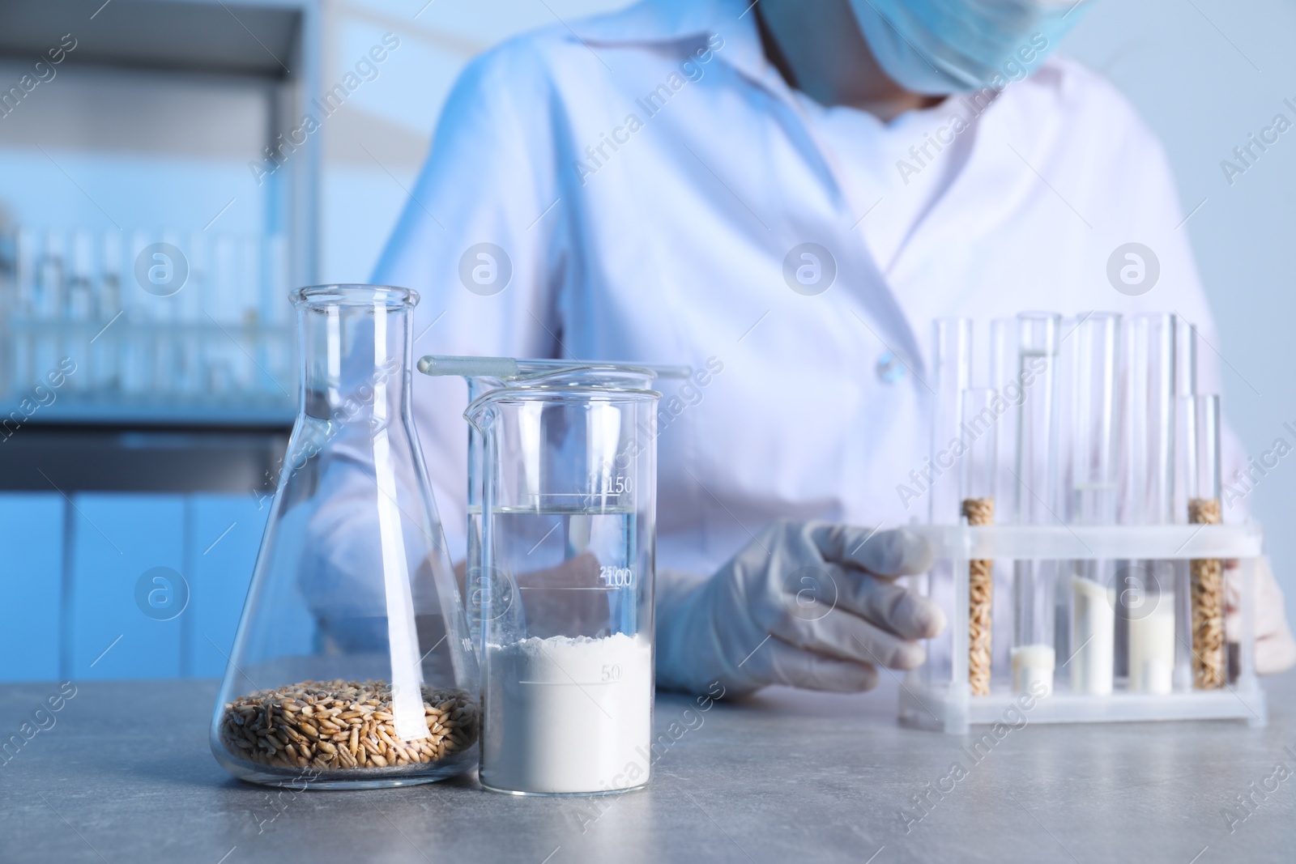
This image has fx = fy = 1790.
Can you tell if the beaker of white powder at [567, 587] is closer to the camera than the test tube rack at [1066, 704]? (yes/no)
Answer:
Yes
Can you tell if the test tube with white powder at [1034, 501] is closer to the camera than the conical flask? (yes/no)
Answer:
No
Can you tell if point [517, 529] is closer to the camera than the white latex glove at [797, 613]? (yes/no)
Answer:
Yes
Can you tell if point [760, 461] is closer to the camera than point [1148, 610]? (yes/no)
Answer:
No
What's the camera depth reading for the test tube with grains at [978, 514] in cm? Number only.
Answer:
66.1
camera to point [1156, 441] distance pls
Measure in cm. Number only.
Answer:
68.4
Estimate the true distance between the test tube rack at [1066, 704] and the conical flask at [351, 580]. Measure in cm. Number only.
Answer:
27.5
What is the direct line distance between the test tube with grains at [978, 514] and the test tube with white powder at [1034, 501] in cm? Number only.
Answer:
2.4
